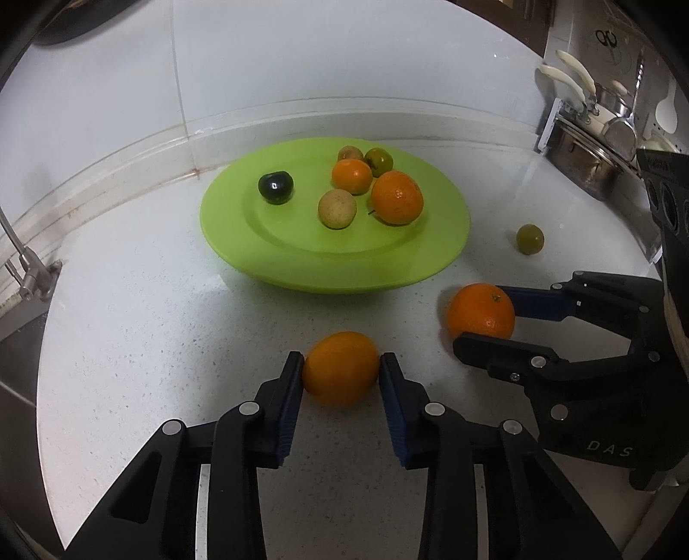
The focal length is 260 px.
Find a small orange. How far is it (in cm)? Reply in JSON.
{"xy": [352, 175], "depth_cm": 20.1}
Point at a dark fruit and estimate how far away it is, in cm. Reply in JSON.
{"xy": [276, 186], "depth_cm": 19.0}
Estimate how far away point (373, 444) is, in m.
0.11
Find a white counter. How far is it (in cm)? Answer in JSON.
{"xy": [142, 328], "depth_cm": 13.4}
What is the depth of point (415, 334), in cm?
14.5
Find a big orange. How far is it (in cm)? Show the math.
Location: (397, 197)
Endpoints: (379, 176), (412, 222)
Apparent span = √((412 - 379)² + (222 - 176)²) = 57 px
Physical span ≈ 4.0 cm
Distance from the camera = focal length · physical span / apparent span = 260 · 4.0 / 57 = 18.2 cm
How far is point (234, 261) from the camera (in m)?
0.14
